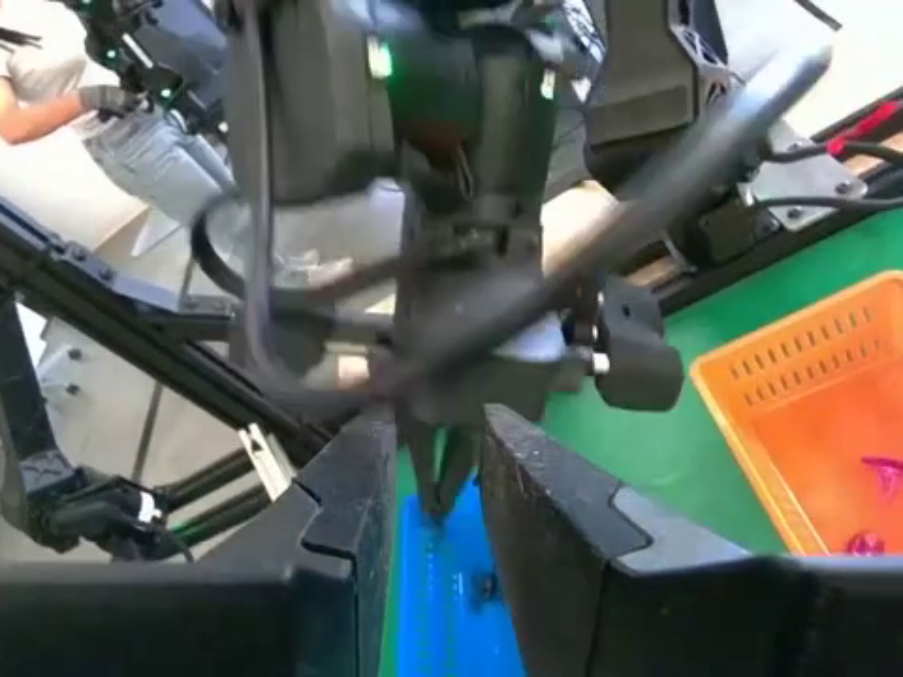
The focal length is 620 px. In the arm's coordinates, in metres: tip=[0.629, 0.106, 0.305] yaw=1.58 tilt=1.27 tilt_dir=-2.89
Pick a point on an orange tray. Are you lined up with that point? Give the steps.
Orange tray: pixel (856, 382)
Going straight down, the gripper lands: below the picture
Offset right in the picture ≈ 0.103 m
Offset up in the picture ≈ 0.165 m
Picture right, in the arm's axes = (cos(yaw), sin(yaw)) = (cos(1.58), sin(1.58)) = (-0.009, 1.000)
Picture up, in the arm's axes = (-sin(yaw), cos(yaw)) = (-1.000, -0.009)
Move = offset right × picture right + offset up × picture up = 0.103 × (-0.009, 1.000) + 0.165 × (-1.000, -0.009) = (-0.166, 0.102) m
New position = tip + move = (0.629, 0.106) + (-0.166, 0.102) = (0.463, 0.208) m
Length of the move = √((-0.166)² + 0.102²) = 0.195 m
Lined up (within 0.02 m)? 0.195 ≥ 0.02, so no
